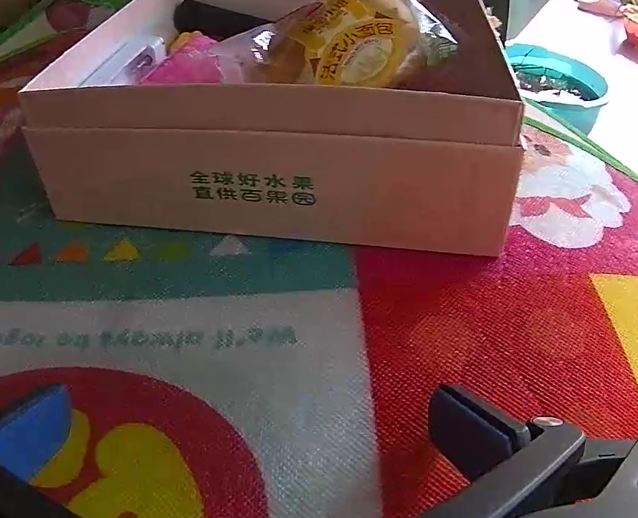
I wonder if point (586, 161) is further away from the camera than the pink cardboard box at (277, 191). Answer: yes
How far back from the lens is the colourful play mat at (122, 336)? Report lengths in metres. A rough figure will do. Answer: 0.19
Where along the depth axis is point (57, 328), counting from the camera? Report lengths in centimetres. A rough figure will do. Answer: 19
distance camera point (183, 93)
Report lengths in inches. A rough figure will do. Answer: 7
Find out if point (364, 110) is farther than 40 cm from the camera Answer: no
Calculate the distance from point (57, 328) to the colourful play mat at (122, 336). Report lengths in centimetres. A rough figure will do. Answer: 3
